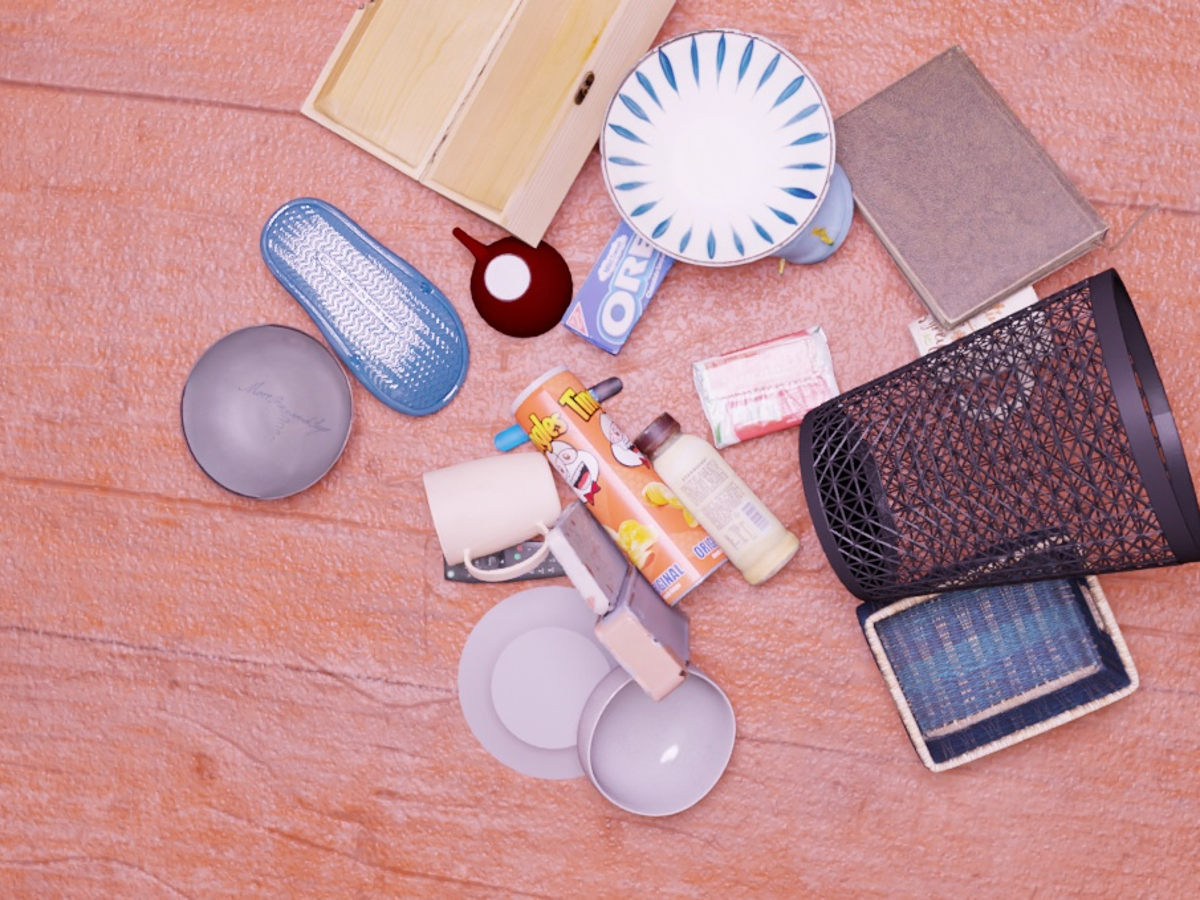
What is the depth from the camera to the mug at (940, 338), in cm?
100.8
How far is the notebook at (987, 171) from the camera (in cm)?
97.4
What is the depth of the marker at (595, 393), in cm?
105.4
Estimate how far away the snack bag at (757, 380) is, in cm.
103.0
